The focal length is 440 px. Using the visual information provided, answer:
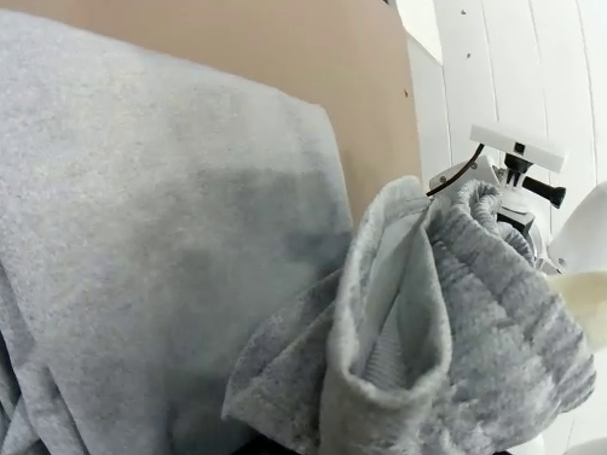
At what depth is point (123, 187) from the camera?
0.16m

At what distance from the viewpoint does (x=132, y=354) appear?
0.15m

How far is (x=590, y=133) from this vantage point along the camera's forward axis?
136.3cm

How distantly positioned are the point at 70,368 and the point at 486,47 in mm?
1642

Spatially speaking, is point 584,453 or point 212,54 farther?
point 584,453

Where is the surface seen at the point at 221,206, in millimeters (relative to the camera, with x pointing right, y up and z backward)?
(-41, 11, -219)

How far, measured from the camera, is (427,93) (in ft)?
5.02

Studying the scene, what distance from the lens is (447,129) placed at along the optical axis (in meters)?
1.54

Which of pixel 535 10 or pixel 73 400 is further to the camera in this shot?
pixel 535 10

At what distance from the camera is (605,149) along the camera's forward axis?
1.36 m

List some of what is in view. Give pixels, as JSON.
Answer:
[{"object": "bunched waistband", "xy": [445, 336]}]

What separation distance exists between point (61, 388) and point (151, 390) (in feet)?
0.14

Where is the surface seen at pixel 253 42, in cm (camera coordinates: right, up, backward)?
(-3.2, 11.4, -25.2)

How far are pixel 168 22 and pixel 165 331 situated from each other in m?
0.14

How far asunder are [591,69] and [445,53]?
0.57m

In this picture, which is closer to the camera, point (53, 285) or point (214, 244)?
point (53, 285)

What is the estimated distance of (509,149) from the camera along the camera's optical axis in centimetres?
30.7

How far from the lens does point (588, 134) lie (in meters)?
1.37
